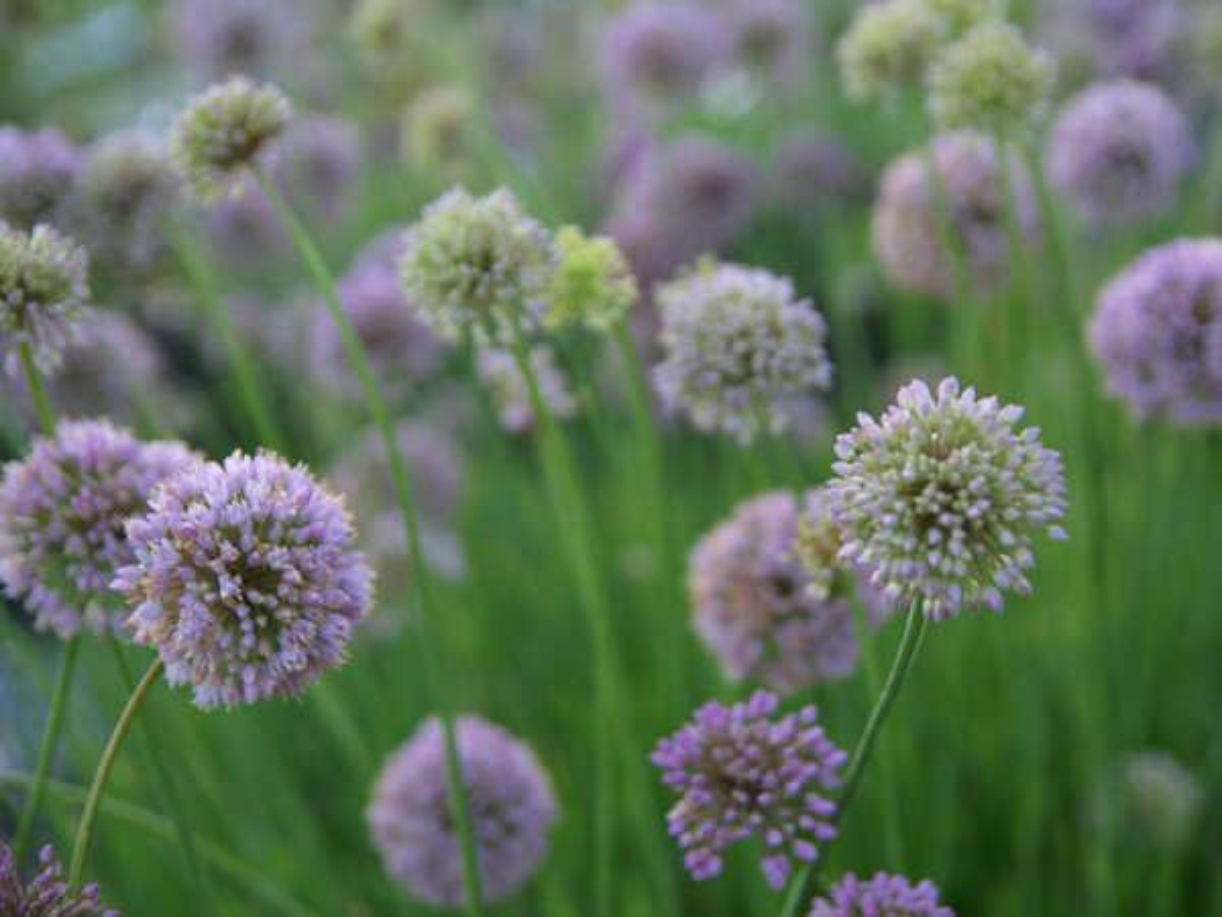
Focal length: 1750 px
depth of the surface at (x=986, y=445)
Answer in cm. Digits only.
26.2

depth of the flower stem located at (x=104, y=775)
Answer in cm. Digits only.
26.2

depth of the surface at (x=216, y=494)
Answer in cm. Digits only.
27.1

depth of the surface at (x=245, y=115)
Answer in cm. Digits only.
32.9

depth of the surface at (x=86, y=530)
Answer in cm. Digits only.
30.7

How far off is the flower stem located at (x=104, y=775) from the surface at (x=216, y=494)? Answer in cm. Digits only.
4.5

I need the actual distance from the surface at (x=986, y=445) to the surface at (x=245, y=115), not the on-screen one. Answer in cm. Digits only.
15.5

